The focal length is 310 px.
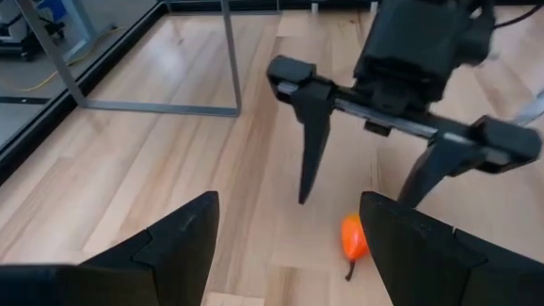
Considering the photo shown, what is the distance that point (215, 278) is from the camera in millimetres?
231

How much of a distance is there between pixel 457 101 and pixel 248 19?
38.4 centimetres

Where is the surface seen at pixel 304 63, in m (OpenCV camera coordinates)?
(0.023, -0.065, 0.222)

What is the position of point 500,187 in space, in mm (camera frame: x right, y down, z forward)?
(203, 31, 274)

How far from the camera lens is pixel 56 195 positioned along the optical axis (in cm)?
29.8

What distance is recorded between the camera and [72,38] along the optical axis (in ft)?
8.62

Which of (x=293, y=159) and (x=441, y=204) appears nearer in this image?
(x=441, y=204)

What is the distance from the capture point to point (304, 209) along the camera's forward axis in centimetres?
27.0

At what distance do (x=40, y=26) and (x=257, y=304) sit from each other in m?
0.38

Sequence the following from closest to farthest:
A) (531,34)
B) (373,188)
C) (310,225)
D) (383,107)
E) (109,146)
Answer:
(383,107) < (310,225) < (373,188) < (109,146) < (531,34)

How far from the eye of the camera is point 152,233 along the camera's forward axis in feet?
0.23

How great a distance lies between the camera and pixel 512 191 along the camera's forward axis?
10.66 inches

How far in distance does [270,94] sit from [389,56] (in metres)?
0.23

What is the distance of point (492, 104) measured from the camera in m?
0.35

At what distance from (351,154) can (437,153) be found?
0.12 m

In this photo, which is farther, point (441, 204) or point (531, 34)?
point (531, 34)

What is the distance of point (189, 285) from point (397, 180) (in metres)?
0.25

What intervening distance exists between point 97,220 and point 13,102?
93.93 inches

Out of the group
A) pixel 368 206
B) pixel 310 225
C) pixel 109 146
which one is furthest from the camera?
pixel 109 146

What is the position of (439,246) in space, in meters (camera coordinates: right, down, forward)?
(0.036, 0.020, 0.067)

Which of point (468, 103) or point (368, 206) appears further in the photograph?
point (468, 103)

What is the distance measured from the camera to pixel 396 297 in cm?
8.4

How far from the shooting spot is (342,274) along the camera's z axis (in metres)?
0.23
